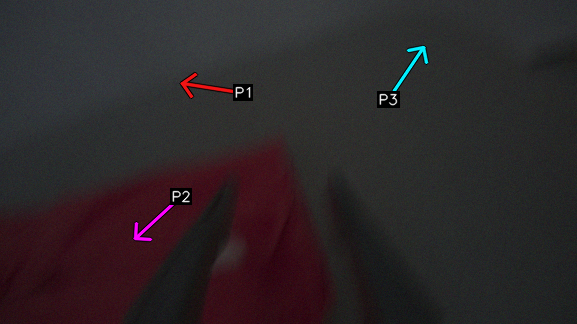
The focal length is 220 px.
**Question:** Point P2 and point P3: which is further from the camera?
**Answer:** point P3

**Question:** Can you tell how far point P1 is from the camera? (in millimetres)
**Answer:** 357

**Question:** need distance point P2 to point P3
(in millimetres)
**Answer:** 384

